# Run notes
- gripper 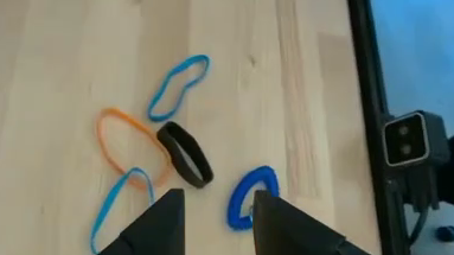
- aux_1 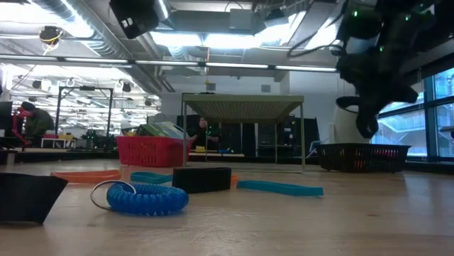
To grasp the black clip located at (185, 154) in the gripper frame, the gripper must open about 0.025 m.
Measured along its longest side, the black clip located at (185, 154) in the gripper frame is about 0.057 m.
